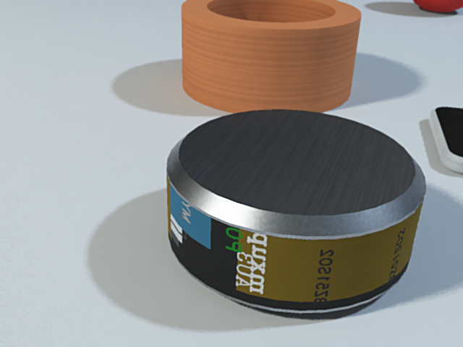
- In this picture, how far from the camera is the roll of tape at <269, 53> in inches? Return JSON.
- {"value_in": 11.1}
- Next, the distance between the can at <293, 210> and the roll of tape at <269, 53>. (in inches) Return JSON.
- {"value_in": 5.9}
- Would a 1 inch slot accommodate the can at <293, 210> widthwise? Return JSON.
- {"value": false}
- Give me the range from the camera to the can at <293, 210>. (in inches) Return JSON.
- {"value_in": 5.8}
